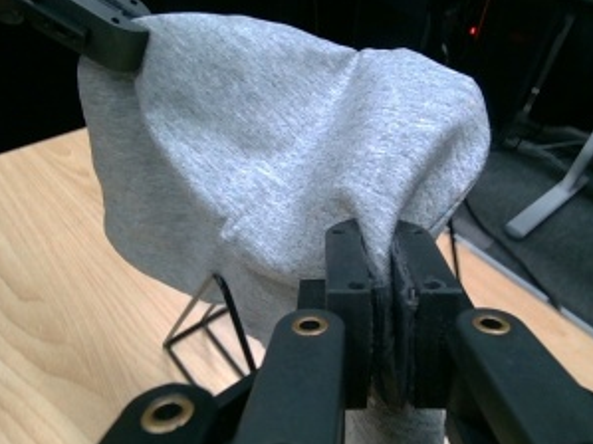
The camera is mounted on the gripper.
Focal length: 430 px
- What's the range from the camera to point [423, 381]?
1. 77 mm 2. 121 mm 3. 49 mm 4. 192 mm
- 1
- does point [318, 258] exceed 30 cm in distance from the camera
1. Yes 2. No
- 2
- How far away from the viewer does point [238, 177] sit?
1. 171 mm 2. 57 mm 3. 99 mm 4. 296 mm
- 1
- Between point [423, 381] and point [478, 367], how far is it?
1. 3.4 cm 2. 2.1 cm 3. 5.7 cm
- 2
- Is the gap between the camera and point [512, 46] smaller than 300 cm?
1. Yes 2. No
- 1
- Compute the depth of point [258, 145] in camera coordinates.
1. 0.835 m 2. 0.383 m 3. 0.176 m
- 3
